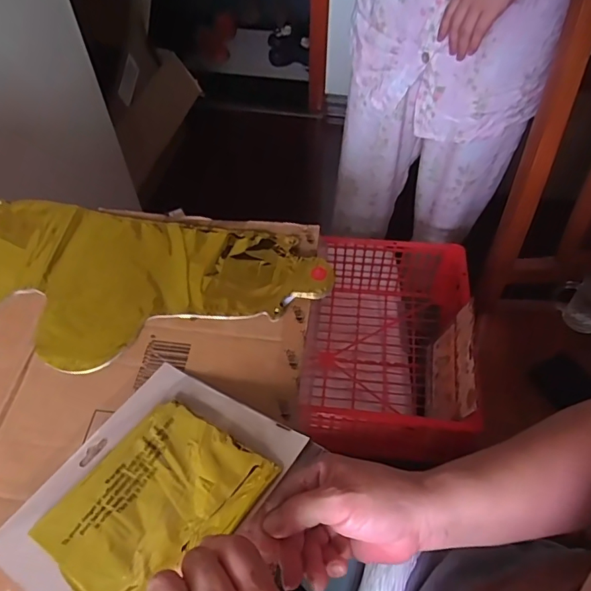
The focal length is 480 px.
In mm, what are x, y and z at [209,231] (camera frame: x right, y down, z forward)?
(-96, -69, 550)

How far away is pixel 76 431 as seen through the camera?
39.4 cm

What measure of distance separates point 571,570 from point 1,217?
646mm

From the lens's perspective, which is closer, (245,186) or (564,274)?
(564,274)

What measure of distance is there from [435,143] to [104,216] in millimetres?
663

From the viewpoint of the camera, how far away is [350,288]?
1.013 meters

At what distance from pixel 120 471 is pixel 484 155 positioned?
0.893 meters

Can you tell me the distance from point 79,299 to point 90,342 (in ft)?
0.179

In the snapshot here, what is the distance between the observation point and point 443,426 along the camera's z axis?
0.677 m

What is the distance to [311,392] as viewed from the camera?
867mm

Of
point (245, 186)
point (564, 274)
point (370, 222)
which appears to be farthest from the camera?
point (245, 186)

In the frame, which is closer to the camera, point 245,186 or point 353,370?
point 353,370

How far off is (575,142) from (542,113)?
46.89 inches

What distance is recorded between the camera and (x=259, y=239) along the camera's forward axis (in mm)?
529

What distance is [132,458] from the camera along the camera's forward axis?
0.364 meters

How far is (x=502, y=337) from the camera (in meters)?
0.914

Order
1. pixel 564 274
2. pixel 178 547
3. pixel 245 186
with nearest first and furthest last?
pixel 178 547 < pixel 564 274 < pixel 245 186

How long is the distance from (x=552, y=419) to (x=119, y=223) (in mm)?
469

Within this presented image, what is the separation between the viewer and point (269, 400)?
41.4cm

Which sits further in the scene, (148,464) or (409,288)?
(409,288)

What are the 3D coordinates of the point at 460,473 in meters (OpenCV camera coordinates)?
(0.114, 0.124, 0.323)

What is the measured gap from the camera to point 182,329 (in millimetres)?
462

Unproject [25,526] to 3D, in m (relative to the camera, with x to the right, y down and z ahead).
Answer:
(-0.200, 0.172, 0.339)
